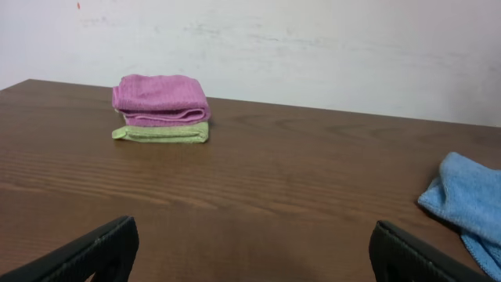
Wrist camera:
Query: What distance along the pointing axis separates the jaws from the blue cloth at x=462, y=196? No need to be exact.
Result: 204 millimeters
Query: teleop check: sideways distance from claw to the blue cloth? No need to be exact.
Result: right: 285 millimeters
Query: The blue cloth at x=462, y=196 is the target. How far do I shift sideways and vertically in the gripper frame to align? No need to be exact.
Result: right: 285 millimeters and down: 145 millimeters
